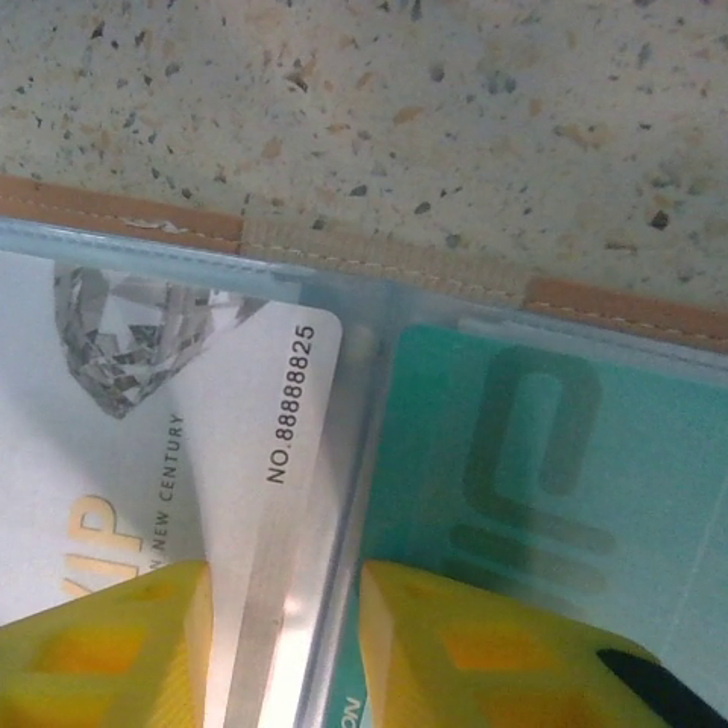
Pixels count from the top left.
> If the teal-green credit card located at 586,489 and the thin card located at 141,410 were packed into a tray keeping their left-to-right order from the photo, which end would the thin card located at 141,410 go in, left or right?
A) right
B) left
B) left
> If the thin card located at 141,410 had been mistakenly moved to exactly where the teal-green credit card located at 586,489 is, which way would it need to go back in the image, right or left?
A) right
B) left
B) left
